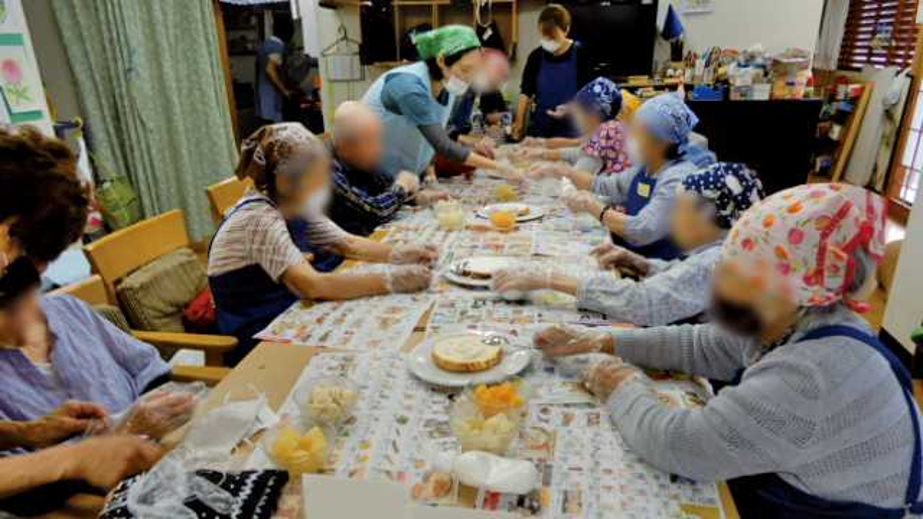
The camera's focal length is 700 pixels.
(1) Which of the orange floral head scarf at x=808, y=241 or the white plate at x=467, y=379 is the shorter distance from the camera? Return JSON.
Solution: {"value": "orange floral head scarf"}
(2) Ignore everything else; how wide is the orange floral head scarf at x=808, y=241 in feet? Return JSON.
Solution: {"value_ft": 0.8}
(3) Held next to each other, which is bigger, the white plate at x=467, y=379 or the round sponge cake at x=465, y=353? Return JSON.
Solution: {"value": "white plate"}
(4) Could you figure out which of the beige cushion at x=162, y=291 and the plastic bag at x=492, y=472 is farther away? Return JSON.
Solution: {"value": "beige cushion"}
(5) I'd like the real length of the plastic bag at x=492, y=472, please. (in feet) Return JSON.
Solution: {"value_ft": 0.5}
